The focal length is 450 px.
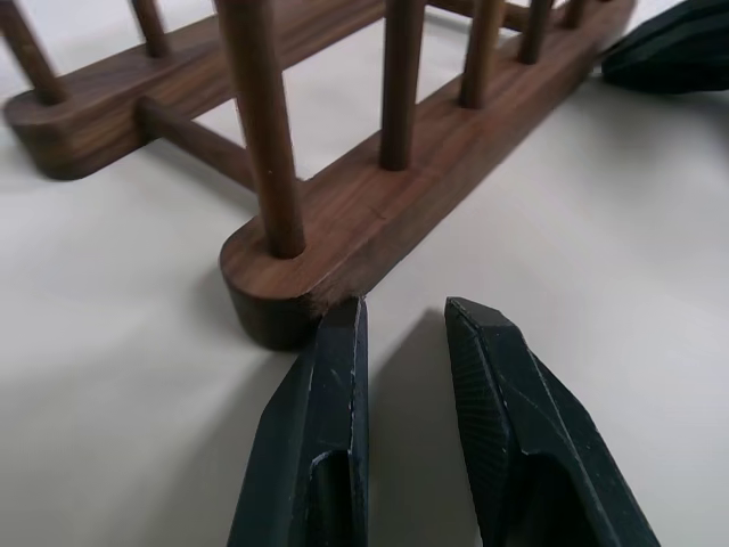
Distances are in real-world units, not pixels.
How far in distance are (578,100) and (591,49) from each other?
19 mm

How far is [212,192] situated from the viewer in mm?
138

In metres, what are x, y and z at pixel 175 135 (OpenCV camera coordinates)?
(-0.061, -0.045, 0.144)

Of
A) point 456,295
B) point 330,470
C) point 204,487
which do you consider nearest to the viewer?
point 330,470

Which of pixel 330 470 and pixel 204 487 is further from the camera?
pixel 204 487

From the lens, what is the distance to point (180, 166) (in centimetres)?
14.6

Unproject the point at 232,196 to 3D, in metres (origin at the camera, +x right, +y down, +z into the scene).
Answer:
(-0.040, -0.024, 0.137)

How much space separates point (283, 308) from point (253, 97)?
3.9 cm

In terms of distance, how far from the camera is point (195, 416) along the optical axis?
3.60 inches

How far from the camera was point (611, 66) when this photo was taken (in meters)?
0.181

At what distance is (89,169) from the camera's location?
146 mm

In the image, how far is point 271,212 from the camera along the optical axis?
0.284 ft

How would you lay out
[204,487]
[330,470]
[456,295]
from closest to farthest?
[330,470] < [204,487] < [456,295]

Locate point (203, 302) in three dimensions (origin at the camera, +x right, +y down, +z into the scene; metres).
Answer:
(-0.039, 0.007, 0.109)

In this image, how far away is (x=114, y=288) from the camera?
0.362ft

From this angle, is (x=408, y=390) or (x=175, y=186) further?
(x=175, y=186)

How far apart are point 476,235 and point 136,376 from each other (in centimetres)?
9.3

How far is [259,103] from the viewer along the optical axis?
0.072 m

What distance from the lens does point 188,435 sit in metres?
0.089

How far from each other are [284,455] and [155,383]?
49 millimetres

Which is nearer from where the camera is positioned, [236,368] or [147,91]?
[236,368]

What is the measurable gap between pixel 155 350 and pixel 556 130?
0.151 metres

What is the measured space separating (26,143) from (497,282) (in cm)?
14.6
